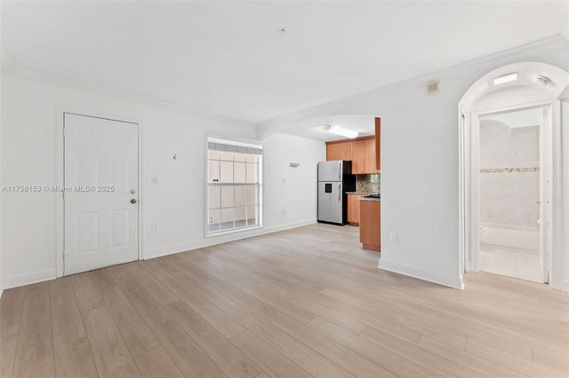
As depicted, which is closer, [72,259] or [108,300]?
[108,300]

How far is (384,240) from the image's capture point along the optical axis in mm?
3301

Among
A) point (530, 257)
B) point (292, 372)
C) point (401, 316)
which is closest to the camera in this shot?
point (292, 372)

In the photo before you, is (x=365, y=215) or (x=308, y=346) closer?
(x=308, y=346)

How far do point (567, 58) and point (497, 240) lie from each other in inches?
142

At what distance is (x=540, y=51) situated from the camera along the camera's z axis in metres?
2.22

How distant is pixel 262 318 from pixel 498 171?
5757mm

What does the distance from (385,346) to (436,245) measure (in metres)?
1.63

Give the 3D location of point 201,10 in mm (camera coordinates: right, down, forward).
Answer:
(-629, -1356, 1787)

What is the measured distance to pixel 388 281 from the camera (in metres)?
2.87

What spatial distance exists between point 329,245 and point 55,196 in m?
4.18

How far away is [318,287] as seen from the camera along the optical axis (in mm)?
2738

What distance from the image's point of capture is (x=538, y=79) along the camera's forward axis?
8.36ft

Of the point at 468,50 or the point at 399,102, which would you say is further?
the point at 399,102

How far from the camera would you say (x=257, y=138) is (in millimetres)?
5340

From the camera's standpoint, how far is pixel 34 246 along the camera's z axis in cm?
285

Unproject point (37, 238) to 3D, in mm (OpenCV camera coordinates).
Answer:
(-3006, 601, 2877)

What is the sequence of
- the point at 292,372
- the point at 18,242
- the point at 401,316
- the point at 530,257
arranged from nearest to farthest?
the point at 292,372 → the point at 401,316 → the point at 18,242 → the point at 530,257

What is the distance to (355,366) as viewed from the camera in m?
1.54

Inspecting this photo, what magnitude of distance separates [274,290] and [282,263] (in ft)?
2.97

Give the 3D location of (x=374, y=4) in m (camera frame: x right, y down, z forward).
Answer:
(0.66, -1.35, 1.73)

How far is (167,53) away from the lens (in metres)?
2.38

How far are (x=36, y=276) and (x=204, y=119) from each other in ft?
10.5
